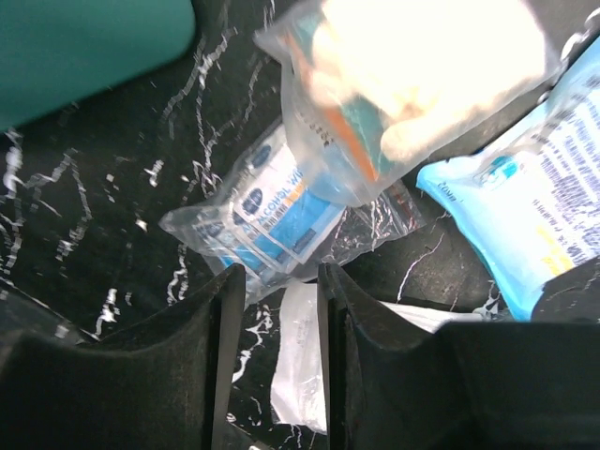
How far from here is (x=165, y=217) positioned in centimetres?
19.6

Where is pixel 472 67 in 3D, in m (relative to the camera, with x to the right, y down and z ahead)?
(0.071, -0.067, 0.152)

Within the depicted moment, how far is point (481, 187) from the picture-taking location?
0.161m

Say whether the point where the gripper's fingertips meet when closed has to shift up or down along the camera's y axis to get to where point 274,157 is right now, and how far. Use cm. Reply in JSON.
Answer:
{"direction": "up", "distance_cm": 5.3}

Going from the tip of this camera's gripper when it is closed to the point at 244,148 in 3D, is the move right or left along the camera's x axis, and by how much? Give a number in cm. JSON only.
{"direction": "left", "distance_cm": 2.3}

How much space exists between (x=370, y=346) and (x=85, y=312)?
253 mm

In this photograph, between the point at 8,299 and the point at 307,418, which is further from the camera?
the point at 8,299

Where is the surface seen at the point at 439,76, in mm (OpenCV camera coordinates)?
(59, -64, 155)

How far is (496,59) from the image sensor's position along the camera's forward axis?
150 millimetres

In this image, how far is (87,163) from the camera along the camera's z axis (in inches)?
8.84

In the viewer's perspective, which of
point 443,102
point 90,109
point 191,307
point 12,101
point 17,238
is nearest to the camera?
point 191,307

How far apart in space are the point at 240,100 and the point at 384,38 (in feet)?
0.262

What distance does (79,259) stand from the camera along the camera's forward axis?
243mm

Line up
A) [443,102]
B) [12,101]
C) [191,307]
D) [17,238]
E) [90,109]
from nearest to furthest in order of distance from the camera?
1. [191,307]
2. [443,102]
3. [12,101]
4. [90,109]
5. [17,238]

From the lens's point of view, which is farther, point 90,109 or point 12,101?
point 90,109

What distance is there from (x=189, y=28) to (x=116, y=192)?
10.6 centimetres

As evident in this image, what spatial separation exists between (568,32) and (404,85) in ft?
0.250

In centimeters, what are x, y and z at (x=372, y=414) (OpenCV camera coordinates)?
(1.2, 3.2, 6.4)

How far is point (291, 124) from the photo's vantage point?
177mm

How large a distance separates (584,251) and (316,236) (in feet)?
0.396

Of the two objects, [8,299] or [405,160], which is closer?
[405,160]

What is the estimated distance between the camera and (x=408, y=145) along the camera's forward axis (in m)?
0.164

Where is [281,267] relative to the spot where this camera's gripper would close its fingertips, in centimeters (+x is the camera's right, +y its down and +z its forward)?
(-0.2, 0.5, 5.2)

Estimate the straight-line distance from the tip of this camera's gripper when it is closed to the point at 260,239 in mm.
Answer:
49

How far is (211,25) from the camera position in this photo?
190mm

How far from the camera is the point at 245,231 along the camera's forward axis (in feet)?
0.637

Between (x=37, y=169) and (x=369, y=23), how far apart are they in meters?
0.218
